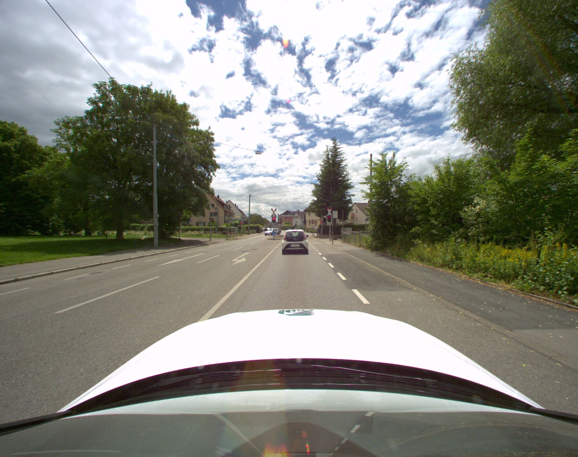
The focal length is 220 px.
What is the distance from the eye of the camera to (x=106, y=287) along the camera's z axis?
594 centimetres

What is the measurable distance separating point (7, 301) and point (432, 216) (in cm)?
1381

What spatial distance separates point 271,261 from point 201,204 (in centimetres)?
1695

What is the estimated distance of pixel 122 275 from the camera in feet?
25.1

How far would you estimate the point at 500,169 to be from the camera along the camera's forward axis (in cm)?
654

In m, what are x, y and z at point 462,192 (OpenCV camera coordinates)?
(6.46, -1.30, 8.25)

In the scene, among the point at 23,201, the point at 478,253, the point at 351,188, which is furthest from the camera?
the point at 351,188

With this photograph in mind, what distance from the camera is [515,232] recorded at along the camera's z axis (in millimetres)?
6339

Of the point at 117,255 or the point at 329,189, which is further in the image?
the point at 329,189

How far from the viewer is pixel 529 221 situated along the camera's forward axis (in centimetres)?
626

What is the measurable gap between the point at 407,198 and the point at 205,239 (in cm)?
2599

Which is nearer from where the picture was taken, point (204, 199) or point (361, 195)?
point (361, 195)

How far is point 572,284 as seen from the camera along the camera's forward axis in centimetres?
403

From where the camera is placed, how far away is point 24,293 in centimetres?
558

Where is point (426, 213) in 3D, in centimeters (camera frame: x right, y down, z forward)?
(609, -61, 987)

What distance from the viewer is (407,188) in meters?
12.0

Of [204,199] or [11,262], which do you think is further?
[204,199]

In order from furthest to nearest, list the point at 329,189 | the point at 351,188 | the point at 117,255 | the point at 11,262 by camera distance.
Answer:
1. the point at 329,189
2. the point at 351,188
3. the point at 117,255
4. the point at 11,262

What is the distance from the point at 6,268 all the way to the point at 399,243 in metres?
17.5

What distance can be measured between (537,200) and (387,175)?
6.31 m

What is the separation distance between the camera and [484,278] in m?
5.52

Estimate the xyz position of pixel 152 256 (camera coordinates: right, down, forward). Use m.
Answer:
(-8.79, 1.79, 13.57)

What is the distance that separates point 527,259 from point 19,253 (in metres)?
22.3
